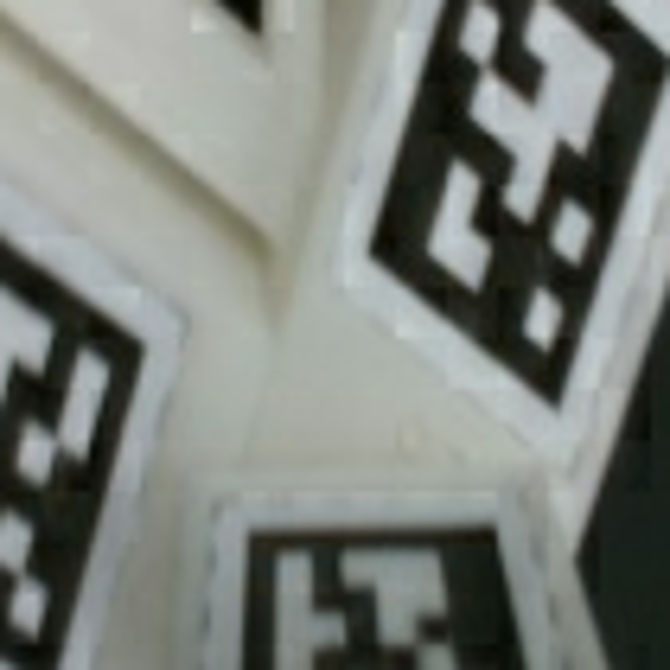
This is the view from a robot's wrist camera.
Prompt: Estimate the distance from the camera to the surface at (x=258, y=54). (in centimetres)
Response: 9.9 cm.

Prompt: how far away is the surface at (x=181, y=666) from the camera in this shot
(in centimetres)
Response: 7.0 cm.

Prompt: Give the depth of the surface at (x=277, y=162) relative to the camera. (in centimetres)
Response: 9.9 cm.

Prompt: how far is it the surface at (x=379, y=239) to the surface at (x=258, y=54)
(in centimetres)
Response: 1.7 cm.

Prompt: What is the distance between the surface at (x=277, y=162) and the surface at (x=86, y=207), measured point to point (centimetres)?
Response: 1.9 cm.

